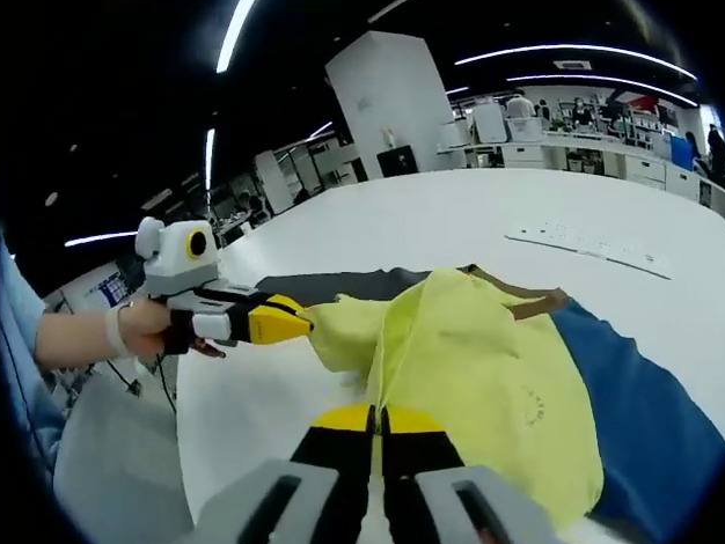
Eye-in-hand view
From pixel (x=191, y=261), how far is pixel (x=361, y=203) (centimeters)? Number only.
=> 78.7
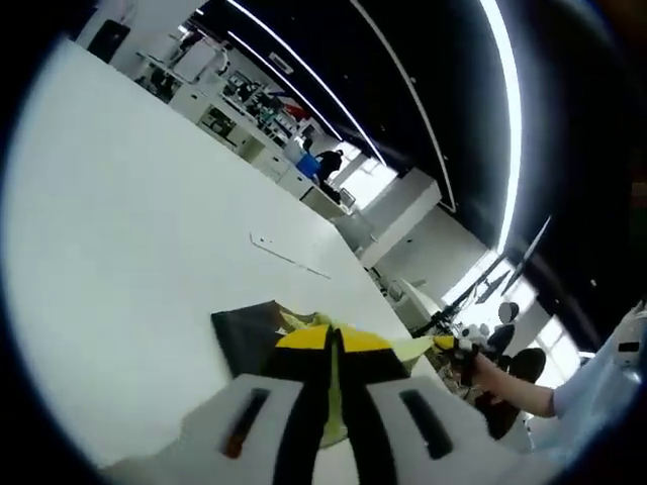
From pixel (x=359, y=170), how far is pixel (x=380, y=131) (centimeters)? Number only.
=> 154.7
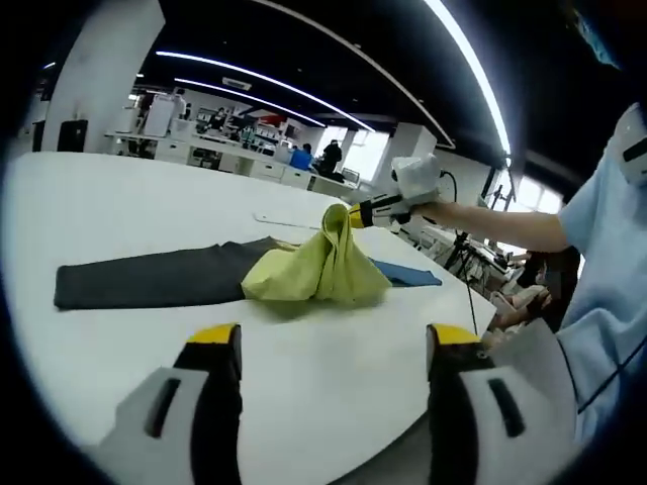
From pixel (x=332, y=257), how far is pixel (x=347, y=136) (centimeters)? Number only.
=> 572.5
